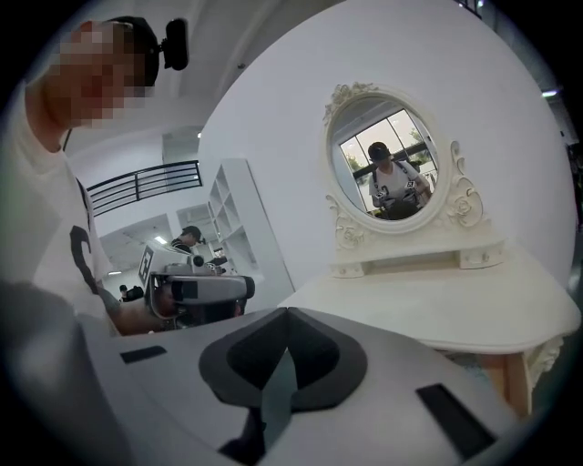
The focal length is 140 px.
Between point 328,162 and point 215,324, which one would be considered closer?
point 215,324

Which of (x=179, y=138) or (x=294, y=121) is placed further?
(x=179, y=138)

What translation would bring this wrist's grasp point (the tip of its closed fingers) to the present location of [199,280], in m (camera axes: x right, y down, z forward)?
(-0.088, -0.008, 0.021)

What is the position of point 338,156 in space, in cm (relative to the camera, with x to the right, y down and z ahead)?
(24.7, -41.5, 61.7)

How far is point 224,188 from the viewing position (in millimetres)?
1276

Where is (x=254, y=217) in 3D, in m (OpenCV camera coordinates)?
(-0.310, -0.183, 1.190)

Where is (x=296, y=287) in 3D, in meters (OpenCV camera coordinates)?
(0.065, 0.467, 1.256)

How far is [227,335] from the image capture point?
6.3 centimetres

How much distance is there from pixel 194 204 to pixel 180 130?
2416mm

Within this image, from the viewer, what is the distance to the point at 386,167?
1.599 feet

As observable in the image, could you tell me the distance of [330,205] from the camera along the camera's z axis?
2.295ft

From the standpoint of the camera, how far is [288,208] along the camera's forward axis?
102.0 cm

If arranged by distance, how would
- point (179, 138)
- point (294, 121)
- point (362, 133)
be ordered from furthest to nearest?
point (179, 138) > point (294, 121) > point (362, 133)

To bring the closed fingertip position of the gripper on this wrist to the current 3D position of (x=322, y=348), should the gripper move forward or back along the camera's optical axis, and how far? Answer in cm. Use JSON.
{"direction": "back", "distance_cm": 3.7}

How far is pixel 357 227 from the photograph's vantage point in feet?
2.09

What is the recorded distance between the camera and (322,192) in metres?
0.75

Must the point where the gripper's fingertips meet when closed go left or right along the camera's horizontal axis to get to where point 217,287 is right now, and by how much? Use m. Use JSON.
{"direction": "left", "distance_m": 0.068}

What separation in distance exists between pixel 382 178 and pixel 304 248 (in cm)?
67.5

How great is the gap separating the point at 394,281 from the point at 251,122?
1.54 metres

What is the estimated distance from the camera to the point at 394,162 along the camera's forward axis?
17.95 inches

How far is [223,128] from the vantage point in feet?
4.75

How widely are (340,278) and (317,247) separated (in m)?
0.31

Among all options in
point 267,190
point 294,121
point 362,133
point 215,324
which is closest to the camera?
point 215,324

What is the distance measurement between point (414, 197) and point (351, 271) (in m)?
0.43

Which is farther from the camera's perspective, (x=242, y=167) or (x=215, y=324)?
(x=242, y=167)

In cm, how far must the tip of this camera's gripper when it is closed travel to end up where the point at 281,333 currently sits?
2.5

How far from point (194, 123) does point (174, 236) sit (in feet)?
10.37
